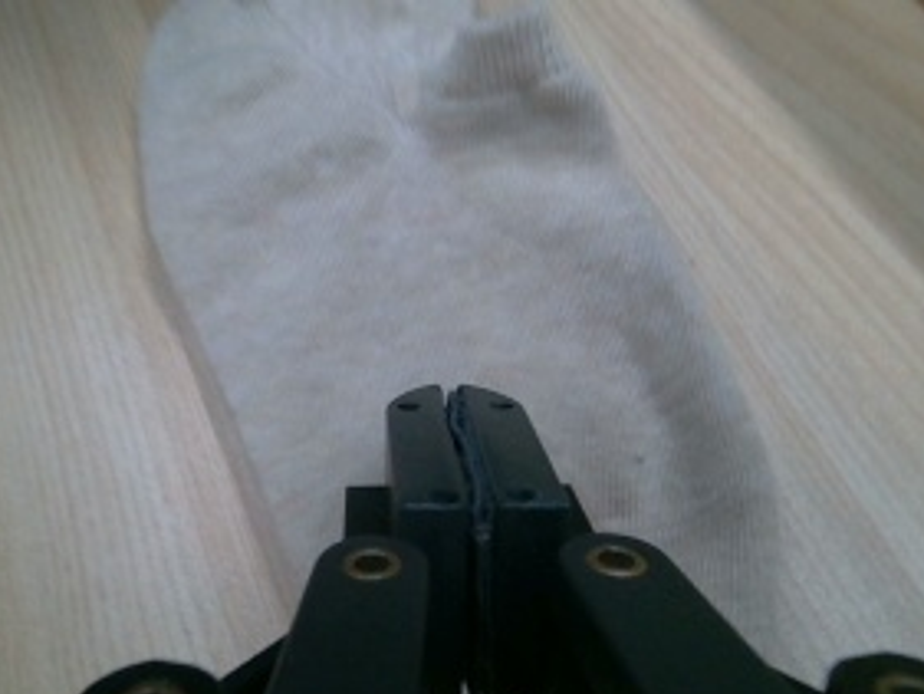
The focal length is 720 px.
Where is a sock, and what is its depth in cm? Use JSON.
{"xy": [409, 231], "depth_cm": 14.7}
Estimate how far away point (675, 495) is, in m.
0.11
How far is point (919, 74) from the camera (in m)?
0.15
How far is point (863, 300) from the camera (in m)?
0.13
